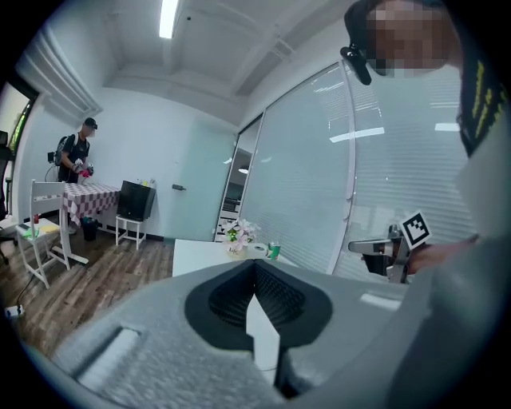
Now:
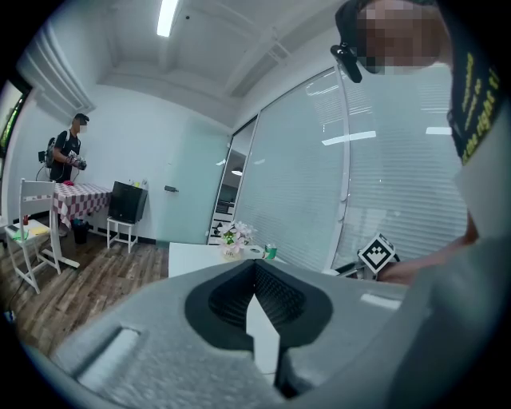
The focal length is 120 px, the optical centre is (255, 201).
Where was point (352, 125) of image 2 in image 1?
[358, 121]
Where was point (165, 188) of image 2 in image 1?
[173, 186]
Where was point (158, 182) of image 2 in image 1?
[166, 181]
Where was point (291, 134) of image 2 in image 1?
[297, 131]
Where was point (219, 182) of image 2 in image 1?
[225, 180]
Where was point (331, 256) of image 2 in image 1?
[335, 255]
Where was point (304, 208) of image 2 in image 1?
[309, 206]
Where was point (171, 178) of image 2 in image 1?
[178, 177]
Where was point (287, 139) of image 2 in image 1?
[293, 136]
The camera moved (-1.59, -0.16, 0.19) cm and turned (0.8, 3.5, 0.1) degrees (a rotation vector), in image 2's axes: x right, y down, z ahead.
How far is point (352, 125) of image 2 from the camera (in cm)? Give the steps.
Same point in image 1: (358, 121)
Lens distortion: too large to triangulate
Depth by eye ≈ 52.8 cm
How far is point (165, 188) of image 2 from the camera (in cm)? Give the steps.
Same point in image 1: (173, 186)
Lens distortion: too large to triangulate
Depth by eye ≈ 169.0 cm
